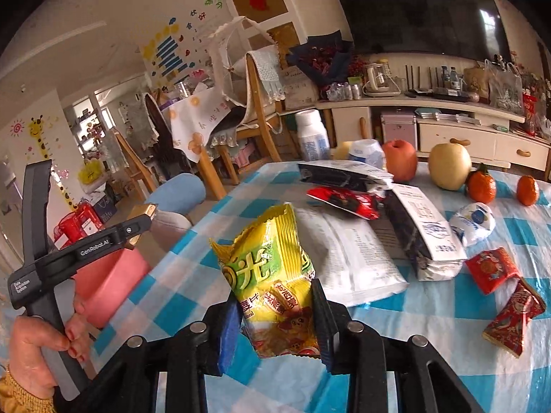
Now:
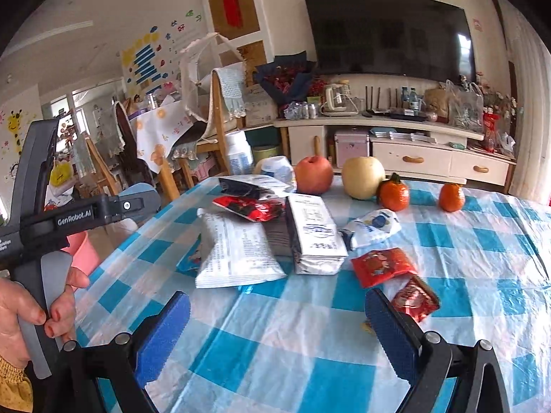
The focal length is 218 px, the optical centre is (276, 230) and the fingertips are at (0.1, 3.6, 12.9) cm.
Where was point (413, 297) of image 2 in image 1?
[527, 303]
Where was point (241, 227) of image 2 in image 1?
[350, 227]
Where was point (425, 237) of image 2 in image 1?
[514, 234]
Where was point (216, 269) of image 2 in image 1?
[337, 284]
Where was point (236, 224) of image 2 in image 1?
[342, 222]
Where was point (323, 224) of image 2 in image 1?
[437, 222]
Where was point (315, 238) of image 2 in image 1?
[436, 240]
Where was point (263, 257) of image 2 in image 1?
[384, 264]
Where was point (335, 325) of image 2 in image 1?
[461, 337]
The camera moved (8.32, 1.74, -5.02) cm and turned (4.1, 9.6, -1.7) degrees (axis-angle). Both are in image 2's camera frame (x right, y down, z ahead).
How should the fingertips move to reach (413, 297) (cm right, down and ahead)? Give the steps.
Same point in image 1: (527, 303)
Lens distortion: too large to triangulate
Estimated depth ≈ 16.2 cm
Right of the camera ≈ 12.4 cm
Down from the camera ≈ 6.1 cm
From the fingertips = (right, down, depth) − fingertips = (12.4, 6.1, 16.2) − (0.1, 3.6, 12.9) = (12.3, 2.5, 3.3) cm
Is that point where the fingertips would close? no
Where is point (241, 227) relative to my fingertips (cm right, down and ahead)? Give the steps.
Same point in image 1: (350, 227)
Lens distortion: small
Corrected for the turn = (350, 227) rotated by (-4.1, -9.6, 1.7) degrees = (311, 244)
Parallax in x = 311 − 241 = 70 px
Pixels from centre = 311 − 276 = 35 px
Depth = (focal length × move right − pixels from centre × move ahead) ÷ parallax = (218 × 8.32 − 35 × (-5.02)) ÷ 70 = (1813.76 − (-175.7)) ÷ 70 = 1989.46 ÷ 70 = 28.4 cm
Right of the camera = (x − centre x) × depth ÷ focal length = (241 − 276) × 28.4 ÷ 218 = -4.6 cm
Down from the camera = (y − centre y) × depth ÷ focal length = (227 − 230) × 28.4 ÷ 218 = -0.4 cm
From the fingertips = (right, down, depth) − fingertips = (-4.6, -0.4, 28.4) − (0.1, 3.6, 12.9) = (-4.7, -4.0, 15.5) cm
Is that point where the fingertips would close? no
